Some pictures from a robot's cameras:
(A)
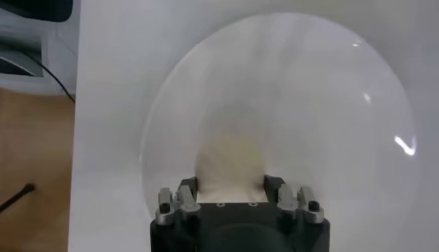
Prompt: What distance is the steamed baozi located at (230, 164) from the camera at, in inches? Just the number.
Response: 8.9

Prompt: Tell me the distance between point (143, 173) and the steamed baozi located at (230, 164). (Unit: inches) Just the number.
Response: 3.4

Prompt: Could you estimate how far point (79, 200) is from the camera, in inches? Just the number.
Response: 9.4

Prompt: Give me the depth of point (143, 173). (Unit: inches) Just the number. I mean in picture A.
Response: 8.9

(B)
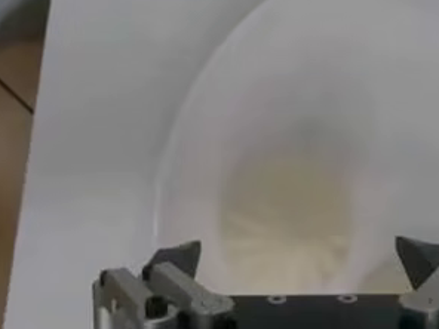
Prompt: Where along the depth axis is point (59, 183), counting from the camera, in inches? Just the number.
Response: 11.5

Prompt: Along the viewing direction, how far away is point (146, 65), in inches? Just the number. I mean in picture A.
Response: 9.4

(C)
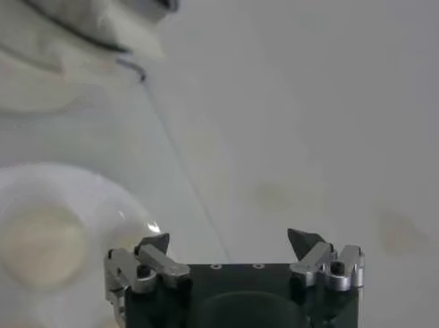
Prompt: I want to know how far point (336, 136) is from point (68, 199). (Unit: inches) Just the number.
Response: 17.6

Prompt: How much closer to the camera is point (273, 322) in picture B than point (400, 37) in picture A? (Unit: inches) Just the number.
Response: 4.8

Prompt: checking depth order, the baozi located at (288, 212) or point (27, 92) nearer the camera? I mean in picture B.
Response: baozi located at (288, 212)

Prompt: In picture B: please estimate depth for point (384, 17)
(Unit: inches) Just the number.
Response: 10.6

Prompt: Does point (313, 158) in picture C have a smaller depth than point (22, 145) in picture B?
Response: Yes

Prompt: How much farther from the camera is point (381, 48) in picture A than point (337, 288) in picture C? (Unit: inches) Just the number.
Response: 5.0

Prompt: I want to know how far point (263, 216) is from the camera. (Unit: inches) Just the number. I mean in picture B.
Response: 11.4

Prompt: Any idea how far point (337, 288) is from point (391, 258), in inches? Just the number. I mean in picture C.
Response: 17.9

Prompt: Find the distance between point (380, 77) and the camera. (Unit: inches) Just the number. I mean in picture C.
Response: 20.1

